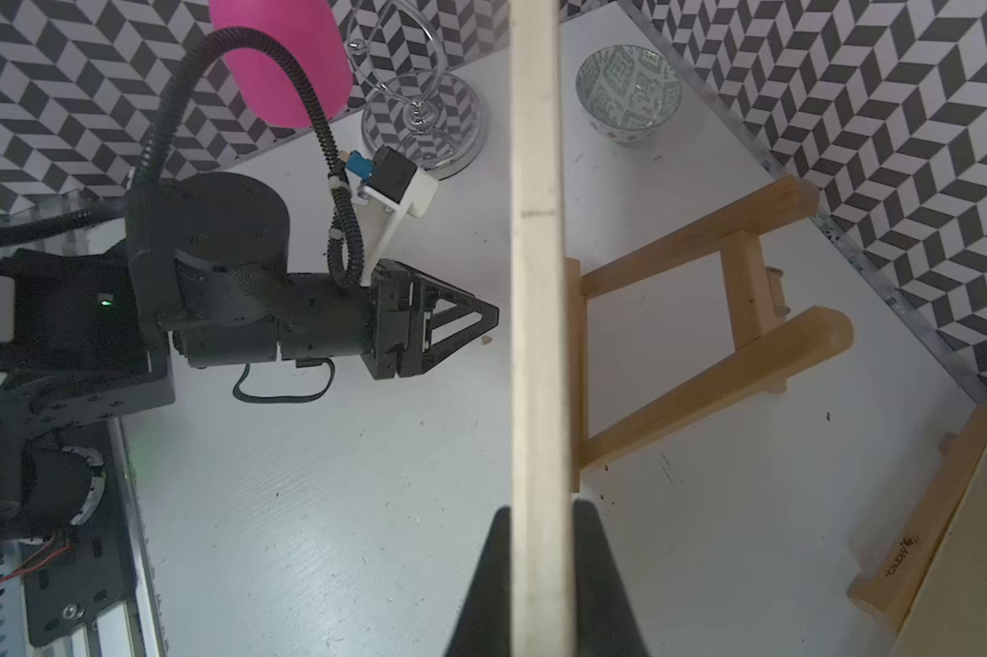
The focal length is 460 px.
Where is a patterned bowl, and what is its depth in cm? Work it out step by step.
Location: (629, 86)
Opposite edges: (598, 51), (655, 128)
Size in pixels = √((655 - 598)² + (128 - 51)²) = 96 px
Physical size ≈ 11.8 cm
Distance from the camera = focal length · physical size / size in pixels = 460 · 11.8 / 96 = 56.5 cm
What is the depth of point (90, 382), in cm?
23.7
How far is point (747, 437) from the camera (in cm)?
43.2
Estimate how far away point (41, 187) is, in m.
0.505
